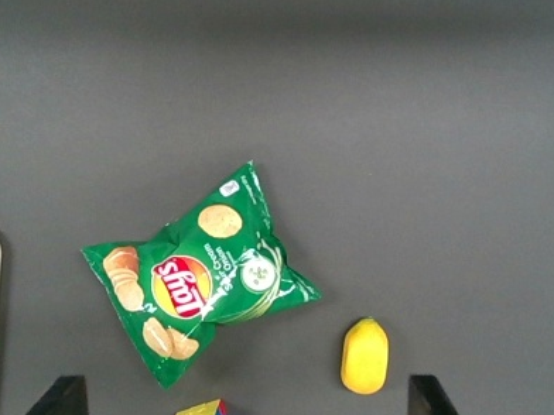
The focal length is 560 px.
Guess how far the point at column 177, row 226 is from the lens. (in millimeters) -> 571 mm
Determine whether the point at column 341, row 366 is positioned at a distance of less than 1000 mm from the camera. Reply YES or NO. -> YES
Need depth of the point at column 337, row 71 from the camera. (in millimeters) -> 586 mm
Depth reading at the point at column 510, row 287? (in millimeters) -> 604 mm
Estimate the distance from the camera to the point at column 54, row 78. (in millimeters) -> 589 mm
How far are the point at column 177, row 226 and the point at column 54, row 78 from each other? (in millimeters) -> 206 mm
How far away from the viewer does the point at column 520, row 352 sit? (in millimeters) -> 612 mm
